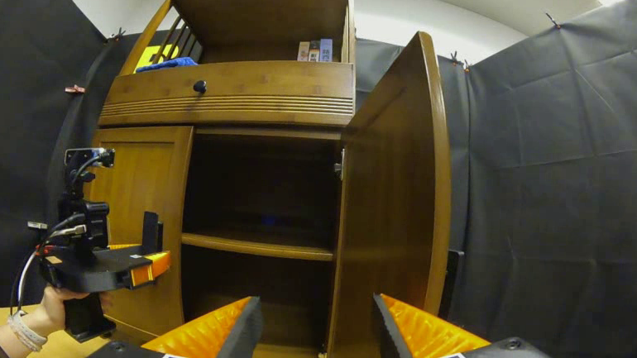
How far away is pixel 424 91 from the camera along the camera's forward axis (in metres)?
0.147

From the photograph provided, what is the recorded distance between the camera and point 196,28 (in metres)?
0.792

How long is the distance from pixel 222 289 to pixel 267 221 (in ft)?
0.993

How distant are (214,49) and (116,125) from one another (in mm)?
682

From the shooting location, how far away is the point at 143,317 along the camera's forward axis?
39.0cm

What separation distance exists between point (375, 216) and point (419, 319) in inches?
5.61

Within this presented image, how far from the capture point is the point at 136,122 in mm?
441

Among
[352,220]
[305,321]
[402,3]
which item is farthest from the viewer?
[402,3]

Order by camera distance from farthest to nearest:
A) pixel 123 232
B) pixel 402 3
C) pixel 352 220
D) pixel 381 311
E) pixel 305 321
1. pixel 402 3
2. pixel 305 321
3. pixel 123 232
4. pixel 352 220
5. pixel 381 311

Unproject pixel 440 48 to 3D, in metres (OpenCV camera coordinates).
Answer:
(0.696, -0.843, 1.228)

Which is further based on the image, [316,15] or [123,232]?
[316,15]

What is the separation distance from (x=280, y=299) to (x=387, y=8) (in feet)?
6.108

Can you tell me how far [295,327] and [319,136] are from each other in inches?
22.94

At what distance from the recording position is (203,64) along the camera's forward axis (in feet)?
1.551

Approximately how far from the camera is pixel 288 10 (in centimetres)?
71.6

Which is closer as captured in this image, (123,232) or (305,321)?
(123,232)

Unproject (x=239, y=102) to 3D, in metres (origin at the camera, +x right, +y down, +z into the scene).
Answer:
(-0.144, -0.159, 0.451)

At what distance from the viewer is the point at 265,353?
47.1 cm

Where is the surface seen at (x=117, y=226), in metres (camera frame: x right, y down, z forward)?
(-0.400, 0.108, 0.410)

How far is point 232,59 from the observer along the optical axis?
0.912m

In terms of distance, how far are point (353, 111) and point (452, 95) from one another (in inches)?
38.02

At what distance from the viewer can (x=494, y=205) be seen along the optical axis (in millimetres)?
899
